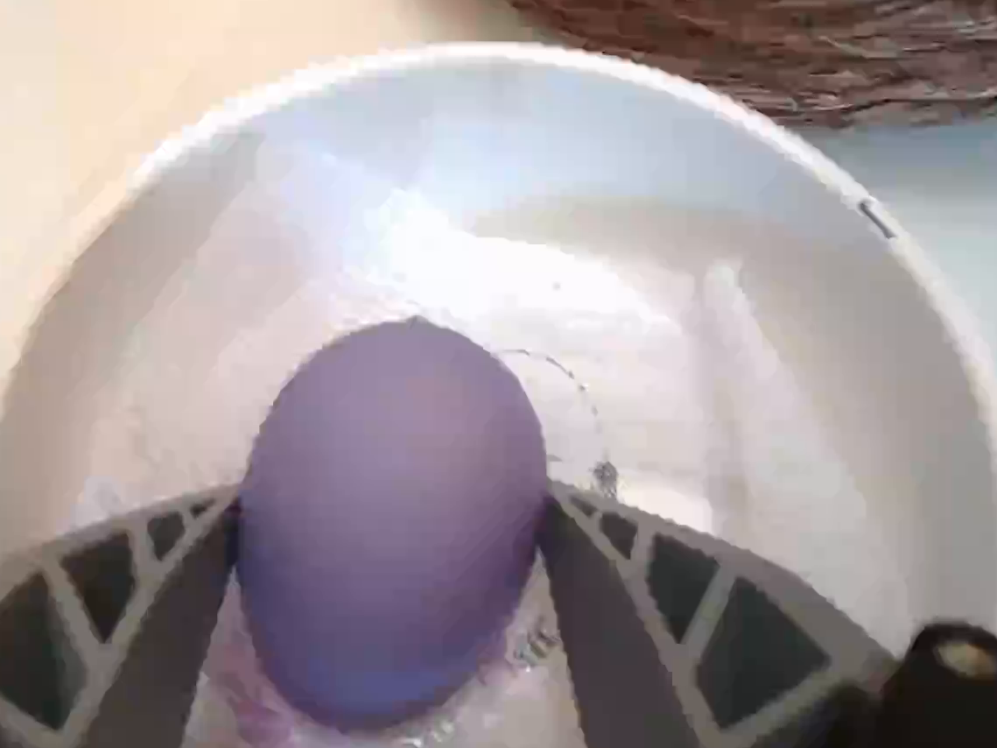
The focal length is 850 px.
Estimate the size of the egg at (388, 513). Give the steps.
True size ≈ 5.6 cm
Endpoints: (315, 718), (454, 333)
Apparent size = √((454 − 315)² + (718 − 333)²) = 409 px
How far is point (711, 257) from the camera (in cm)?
14.5
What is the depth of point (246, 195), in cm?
14.3
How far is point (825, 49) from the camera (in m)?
0.173
